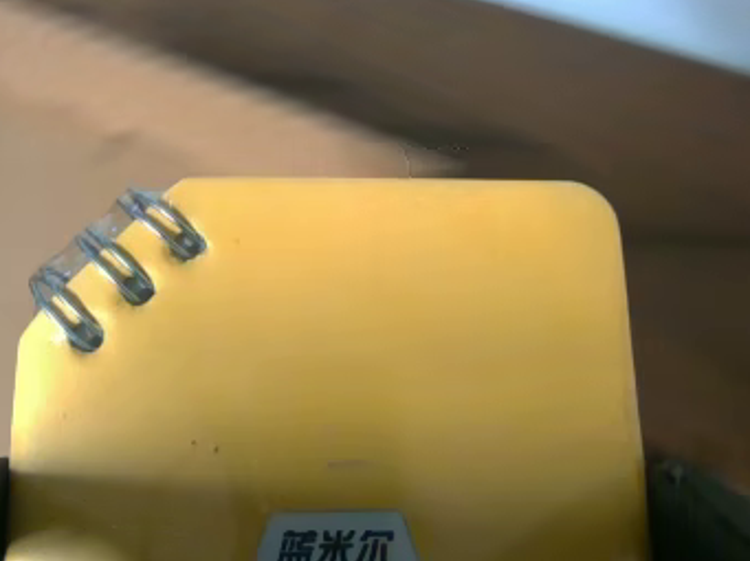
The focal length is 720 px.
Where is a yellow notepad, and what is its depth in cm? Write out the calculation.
Position in the image: (324, 445)
Edges: (14, 416), (636, 416)
Span in the image = 636 - 14 = 622 px
Actual span ≈ 7.4 cm
Distance = focal length * actual span / span in the image = 720 * 7.4 / 622 = 8.6 cm
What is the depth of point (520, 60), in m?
0.316
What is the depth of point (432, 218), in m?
0.093
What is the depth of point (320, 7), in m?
0.345
